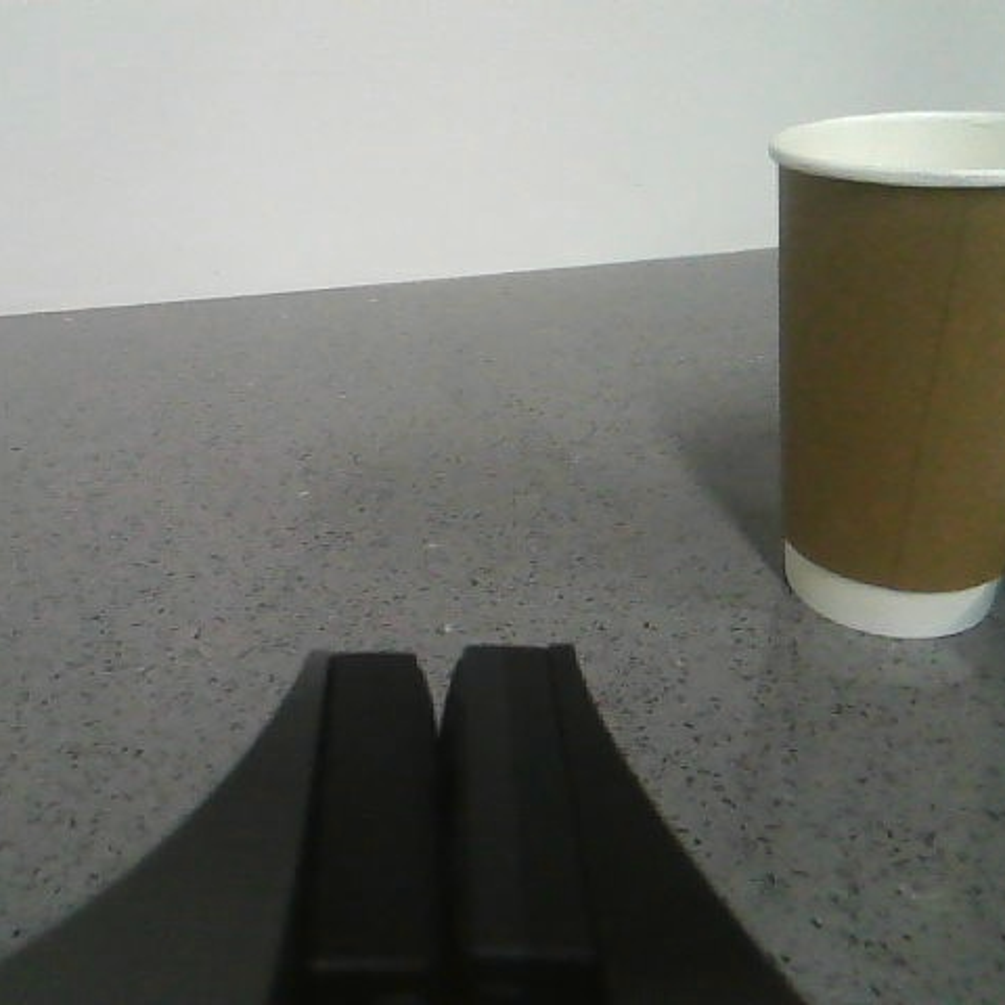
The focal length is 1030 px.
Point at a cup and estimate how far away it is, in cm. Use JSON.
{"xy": [949, 239], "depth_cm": 23.9}
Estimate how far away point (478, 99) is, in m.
0.619
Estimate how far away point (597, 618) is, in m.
0.315
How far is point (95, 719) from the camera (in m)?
0.284
